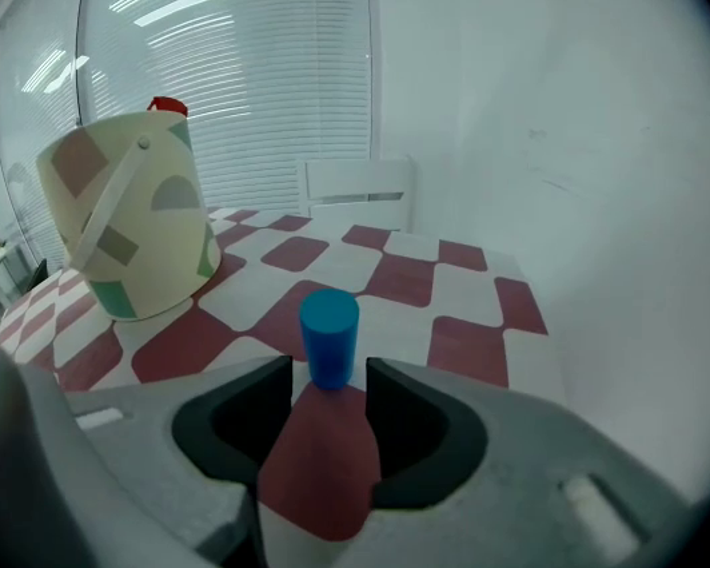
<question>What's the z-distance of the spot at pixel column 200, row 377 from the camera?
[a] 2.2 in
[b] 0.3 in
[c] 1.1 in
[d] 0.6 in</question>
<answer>a</answer>
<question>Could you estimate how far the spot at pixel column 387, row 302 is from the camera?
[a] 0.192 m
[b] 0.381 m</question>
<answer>a</answer>
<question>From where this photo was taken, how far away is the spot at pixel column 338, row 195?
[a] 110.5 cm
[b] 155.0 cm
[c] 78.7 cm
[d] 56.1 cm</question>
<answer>d</answer>
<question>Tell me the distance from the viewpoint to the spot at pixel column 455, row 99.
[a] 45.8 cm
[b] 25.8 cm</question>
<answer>a</answer>
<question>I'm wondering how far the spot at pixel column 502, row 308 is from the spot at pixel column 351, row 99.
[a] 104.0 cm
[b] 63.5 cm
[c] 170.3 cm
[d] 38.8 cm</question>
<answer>b</answer>
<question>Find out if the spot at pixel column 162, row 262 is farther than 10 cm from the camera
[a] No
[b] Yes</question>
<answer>b</answer>
